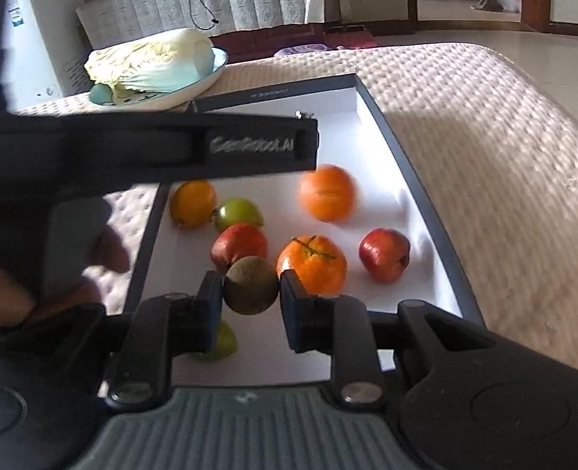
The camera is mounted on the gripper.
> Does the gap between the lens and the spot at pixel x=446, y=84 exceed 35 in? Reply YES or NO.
NO
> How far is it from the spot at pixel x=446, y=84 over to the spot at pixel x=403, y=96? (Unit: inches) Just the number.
2.7
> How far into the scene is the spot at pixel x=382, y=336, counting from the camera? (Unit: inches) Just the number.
3.6
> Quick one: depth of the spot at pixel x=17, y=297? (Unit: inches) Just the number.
4.0
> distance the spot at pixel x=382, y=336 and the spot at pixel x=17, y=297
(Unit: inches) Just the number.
4.2
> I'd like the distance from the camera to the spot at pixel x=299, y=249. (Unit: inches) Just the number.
8.5
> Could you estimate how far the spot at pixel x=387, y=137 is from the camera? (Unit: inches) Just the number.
11.3
